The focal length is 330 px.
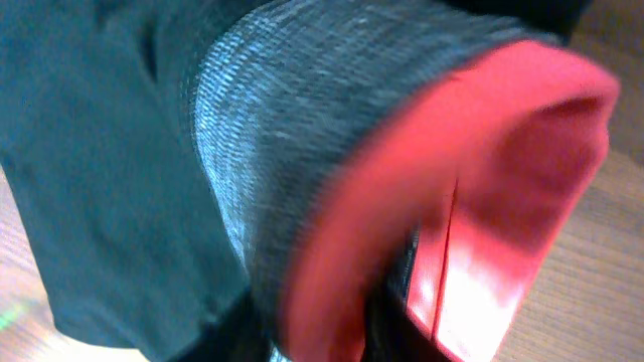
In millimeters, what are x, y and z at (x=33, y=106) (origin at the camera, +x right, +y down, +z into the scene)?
(-151, -39, 171)

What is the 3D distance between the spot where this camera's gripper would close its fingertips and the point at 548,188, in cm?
8.3

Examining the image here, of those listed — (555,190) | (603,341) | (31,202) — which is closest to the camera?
(555,190)

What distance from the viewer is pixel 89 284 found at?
0.21 m

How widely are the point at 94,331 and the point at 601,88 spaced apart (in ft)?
1.00

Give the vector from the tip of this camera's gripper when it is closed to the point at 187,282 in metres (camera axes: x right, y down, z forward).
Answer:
(-0.073, 0.022, 0.085)

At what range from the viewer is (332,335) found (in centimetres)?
7.7

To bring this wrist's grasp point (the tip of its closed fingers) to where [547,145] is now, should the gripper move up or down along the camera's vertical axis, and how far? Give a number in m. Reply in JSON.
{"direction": "up", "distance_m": 0.046}

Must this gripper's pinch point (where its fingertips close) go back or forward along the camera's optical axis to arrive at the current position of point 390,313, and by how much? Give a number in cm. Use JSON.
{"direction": "back", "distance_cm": 2.4}

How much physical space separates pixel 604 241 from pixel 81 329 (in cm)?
30.8

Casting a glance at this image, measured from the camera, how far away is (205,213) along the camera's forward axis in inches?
6.24

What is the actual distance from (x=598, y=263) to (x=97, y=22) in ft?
0.73

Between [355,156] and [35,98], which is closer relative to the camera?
[355,156]

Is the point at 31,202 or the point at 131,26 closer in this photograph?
the point at 131,26

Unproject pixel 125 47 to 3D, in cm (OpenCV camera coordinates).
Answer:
(-8.2, -5.6, 13.6)

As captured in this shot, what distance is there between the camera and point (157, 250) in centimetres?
18.1

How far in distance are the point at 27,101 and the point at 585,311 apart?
0.908 ft

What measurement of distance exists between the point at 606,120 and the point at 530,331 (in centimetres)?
8.9

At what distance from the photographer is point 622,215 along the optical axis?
4.33 inches

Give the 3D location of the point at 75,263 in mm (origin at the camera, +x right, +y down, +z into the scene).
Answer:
(-155, 54, 207)

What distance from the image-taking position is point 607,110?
0.325 feet

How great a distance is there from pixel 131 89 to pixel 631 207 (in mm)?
198

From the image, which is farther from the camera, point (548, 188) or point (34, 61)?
point (34, 61)

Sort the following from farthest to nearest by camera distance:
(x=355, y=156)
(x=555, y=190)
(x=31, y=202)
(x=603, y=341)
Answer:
(x=31, y=202), (x=603, y=341), (x=555, y=190), (x=355, y=156)

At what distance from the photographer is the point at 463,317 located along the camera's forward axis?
12.7 centimetres

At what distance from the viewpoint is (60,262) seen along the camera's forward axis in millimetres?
211

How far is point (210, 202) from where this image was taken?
15.5 centimetres
